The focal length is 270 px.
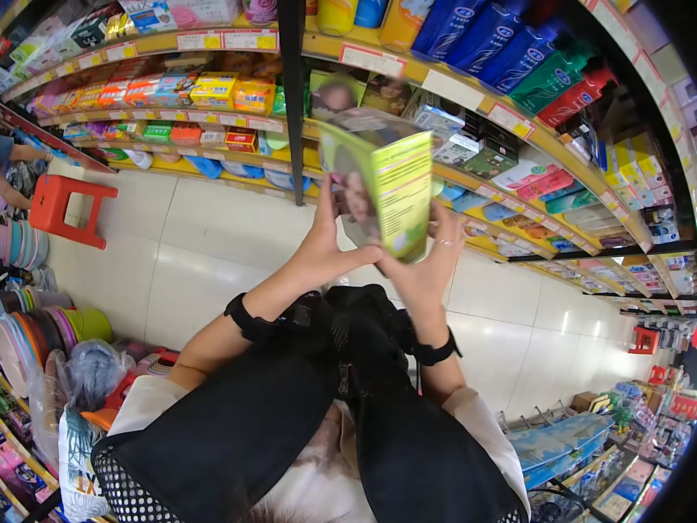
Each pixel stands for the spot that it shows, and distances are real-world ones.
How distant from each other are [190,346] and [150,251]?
1195mm

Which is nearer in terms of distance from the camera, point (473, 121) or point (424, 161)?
point (424, 161)

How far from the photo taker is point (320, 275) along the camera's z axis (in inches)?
10.35

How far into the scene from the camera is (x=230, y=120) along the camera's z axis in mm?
521

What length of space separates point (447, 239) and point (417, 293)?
0.06 m

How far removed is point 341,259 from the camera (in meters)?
0.26

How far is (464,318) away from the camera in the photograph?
4.612 feet

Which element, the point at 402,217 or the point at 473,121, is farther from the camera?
the point at 473,121

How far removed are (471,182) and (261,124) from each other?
53.5cm

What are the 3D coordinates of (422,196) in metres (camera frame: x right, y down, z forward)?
(0.074, -0.064, 0.253)

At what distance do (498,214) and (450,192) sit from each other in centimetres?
20.1

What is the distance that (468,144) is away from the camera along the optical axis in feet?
1.58

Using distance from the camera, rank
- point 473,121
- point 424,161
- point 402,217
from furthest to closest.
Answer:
point 473,121, point 402,217, point 424,161

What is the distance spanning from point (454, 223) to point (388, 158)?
109mm

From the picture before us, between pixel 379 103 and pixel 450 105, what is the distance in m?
0.17

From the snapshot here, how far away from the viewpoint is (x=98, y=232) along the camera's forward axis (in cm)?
101.1

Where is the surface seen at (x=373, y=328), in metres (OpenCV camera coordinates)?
(0.044, 0.112, 0.442)

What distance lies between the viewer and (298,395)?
277 millimetres

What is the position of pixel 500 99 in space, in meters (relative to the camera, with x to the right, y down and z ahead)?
(0.246, -0.249, 0.313)

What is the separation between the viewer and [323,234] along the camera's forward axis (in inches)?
10.81

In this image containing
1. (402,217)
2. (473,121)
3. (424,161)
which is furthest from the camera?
(473,121)

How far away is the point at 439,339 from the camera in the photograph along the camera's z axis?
29.3cm
